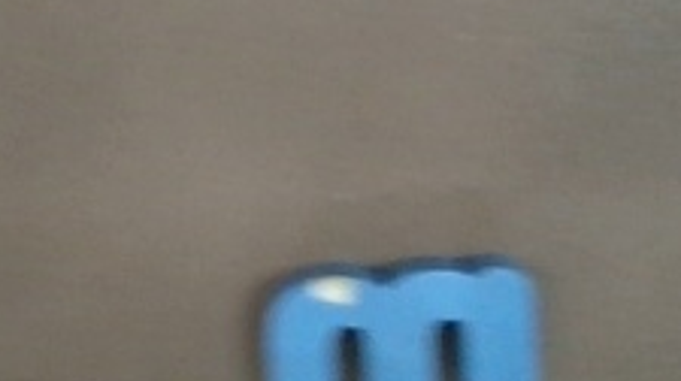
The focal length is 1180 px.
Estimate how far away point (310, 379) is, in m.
0.16
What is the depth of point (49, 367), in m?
0.17
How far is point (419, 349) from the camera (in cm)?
16.0
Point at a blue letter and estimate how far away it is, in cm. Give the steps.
Location: (404, 352)
Edges: (262, 359), (540, 343)
Size in pixels = √((540 - 262)² + (359 - 343)²) = 278 px
Actual size ≈ 3.8 cm
Depth = focal length × actual size / size in pixels = 1180 × 3.8 / 278 = 16.1 cm
